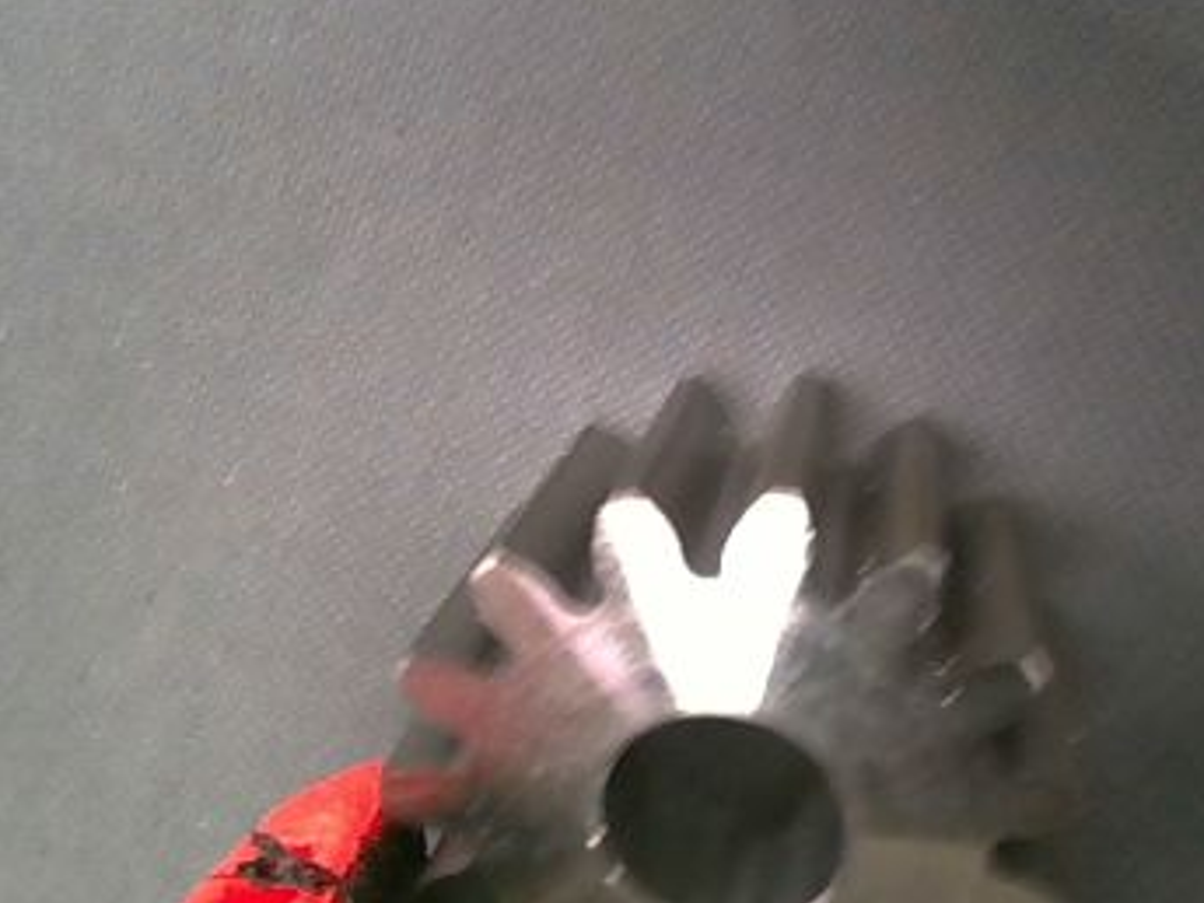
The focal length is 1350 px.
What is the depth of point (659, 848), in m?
0.085
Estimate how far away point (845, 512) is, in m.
0.086
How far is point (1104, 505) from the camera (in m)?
0.095
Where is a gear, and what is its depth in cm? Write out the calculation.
Position in the image: (740, 782)
Edge pixels: (476, 891), (1027, 606)
Size in the image = sqrt((1027 - 476)^2 + (891 - 606)^2) = 620 px
Real size ≈ 3.7 cm
Depth = focal length * real size / size in the image = 1350 * 3.7 / 620 = 8.1 cm
